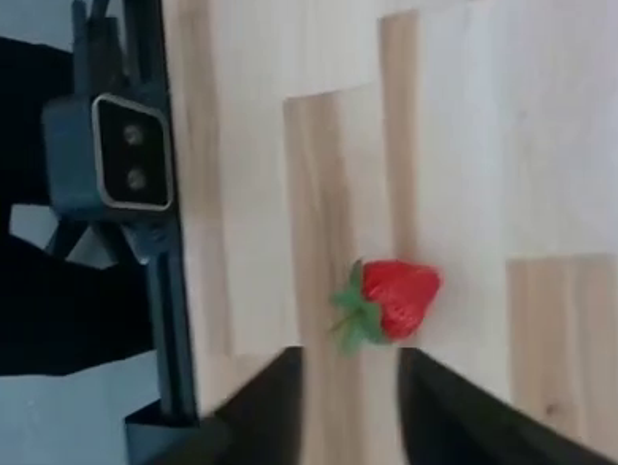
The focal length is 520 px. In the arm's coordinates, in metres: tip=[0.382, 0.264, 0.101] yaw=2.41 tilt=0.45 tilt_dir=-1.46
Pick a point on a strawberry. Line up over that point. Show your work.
Strawberry: pixel (396, 299)
Going straight down, the gripper lands at: (409, 318)
Offset right in the image ≈ -0.005 m
Offset up in the image ≈ 0.007 m
Image right, in the arm's axes = (cos(yaw), sin(yaw)) = (cos(2.41), sin(2.41)) = (-0.744, 0.668)
Image up, in the arm's axes = (-sin(yaw), cos(yaw)) = (-0.668, -0.744)
Move = offset right * image right + offset up * image up = -0.005 * (-0.744, 0.668) + 0.007 * (-0.668, -0.744) = (-0.001, -0.009) m
Target = tip + move = (0.382, 0.264) + (-0.001, -0.009) = (0.381, 0.255) m
Length of the move = sqrt((-0.001)^2 + (-0.009)^2) = 0.009 m
Lined up already (within 0.02 m)? 0.009 < 0.02, so yes
